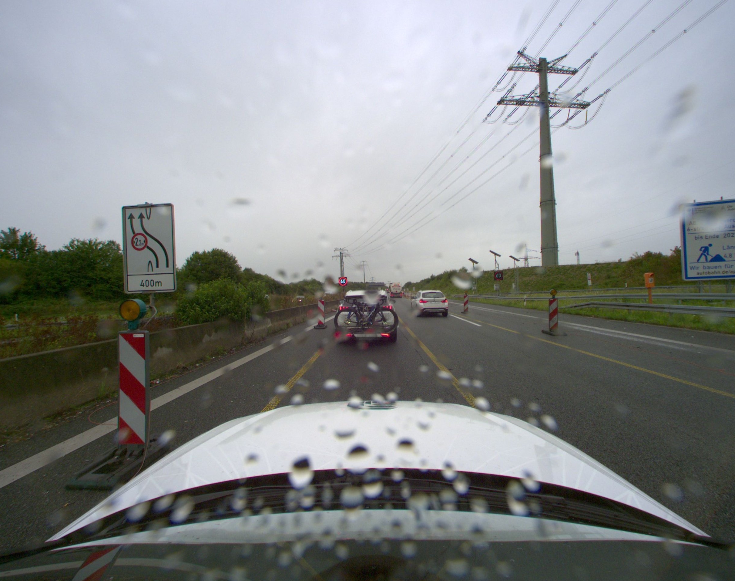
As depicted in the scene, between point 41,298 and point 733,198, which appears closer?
point 733,198

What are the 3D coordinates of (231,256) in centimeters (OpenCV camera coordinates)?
(-3231, -787, 6960)

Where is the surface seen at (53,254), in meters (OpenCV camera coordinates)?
(-47.47, -5.32, 44.34)

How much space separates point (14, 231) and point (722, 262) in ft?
268

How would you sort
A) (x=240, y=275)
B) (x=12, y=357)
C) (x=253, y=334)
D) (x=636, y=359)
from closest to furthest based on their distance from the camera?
(x=12, y=357)
(x=636, y=359)
(x=253, y=334)
(x=240, y=275)

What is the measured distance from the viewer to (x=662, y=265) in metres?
45.1

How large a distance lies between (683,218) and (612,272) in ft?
138

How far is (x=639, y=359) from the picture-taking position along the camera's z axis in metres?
6.17

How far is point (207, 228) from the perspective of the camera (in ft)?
23.1

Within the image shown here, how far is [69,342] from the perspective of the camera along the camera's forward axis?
4.61m

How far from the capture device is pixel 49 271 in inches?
1694

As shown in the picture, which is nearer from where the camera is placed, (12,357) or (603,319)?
(12,357)

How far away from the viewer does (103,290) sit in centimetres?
4772

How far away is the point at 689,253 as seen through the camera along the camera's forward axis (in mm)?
16086

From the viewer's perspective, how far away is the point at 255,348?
26.2ft

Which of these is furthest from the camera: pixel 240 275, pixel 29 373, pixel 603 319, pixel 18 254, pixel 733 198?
pixel 240 275

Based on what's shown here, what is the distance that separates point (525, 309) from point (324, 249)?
1637 cm

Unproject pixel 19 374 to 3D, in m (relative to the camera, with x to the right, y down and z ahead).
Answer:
(-4.12, 0.98, 3.48)

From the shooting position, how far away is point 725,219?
15.7 meters

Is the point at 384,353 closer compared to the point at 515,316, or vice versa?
the point at 384,353

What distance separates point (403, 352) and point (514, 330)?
215 inches

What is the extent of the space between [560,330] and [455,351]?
5059 mm

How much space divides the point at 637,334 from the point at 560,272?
190ft
